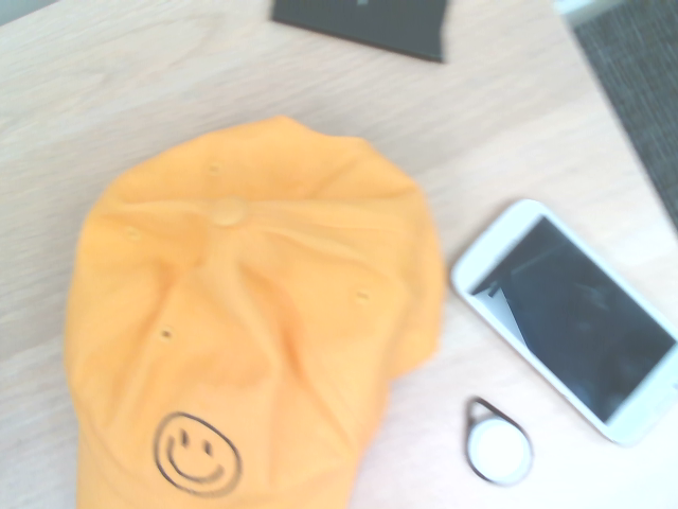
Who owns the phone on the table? The photo can't show who owns the phone, so I can't tell.
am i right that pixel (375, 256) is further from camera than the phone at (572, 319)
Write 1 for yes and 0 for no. 0
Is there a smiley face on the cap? Yes, the cap has a simple smiley face on its front.
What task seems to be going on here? No clear action is under way, but the robot may be about to pick up one of the items lying on the table.
